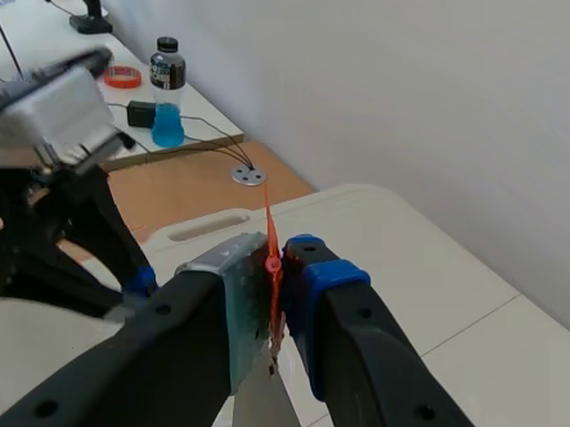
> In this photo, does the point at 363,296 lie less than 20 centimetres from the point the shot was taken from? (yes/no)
yes
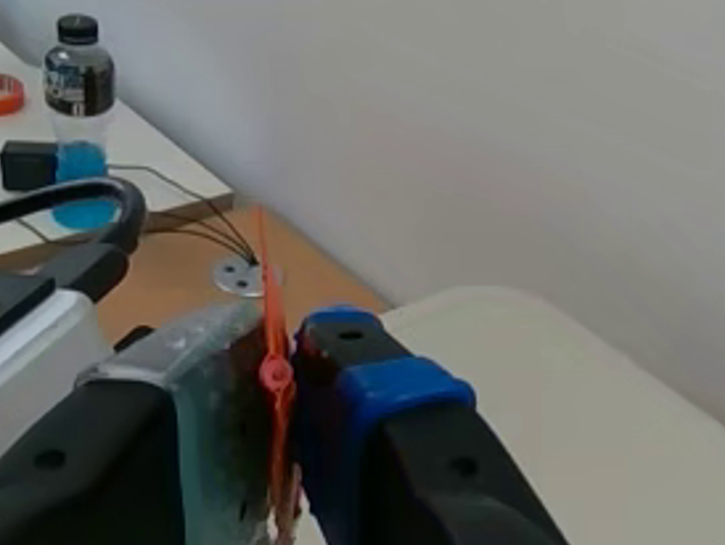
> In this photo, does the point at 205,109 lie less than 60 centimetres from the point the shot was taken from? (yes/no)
no
